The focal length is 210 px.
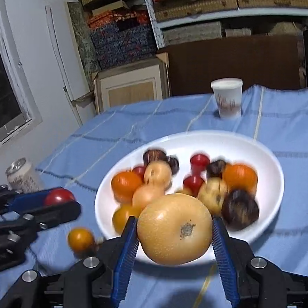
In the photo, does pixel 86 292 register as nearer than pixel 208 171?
Yes

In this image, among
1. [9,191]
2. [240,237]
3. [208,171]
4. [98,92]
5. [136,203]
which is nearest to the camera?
[9,191]

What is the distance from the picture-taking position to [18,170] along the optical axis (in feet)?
1.171

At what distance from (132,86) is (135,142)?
107.2 cm

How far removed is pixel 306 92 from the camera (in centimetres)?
48.3

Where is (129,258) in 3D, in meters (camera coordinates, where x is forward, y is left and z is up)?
(0.088, 0.012, -0.046)

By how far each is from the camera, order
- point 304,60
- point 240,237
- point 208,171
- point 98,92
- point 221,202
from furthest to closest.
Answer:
1. point 98,92
2. point 304,60
3. point 208,171
4. point 221,202
5. point 240,237

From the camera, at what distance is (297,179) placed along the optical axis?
0.850 feet

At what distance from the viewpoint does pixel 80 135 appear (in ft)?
2.036

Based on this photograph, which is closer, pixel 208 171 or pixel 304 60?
pixel 208 171

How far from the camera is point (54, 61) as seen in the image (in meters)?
1.356

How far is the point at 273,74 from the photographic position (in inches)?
41.78

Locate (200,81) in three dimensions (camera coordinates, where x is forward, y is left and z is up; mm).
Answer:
(1295, -289, 467)

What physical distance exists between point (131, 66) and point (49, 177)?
1.185 m

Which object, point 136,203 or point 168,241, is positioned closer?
point 168,241

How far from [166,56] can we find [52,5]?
3.248ft

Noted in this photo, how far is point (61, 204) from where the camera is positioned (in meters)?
0.158

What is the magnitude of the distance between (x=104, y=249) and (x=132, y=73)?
148.6cm

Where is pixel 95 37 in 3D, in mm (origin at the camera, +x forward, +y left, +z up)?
(1555, 506, 975)

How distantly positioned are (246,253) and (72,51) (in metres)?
1.762

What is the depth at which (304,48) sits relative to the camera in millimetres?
834

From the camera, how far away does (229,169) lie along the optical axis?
254mm

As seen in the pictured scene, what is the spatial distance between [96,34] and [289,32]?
1.423 m
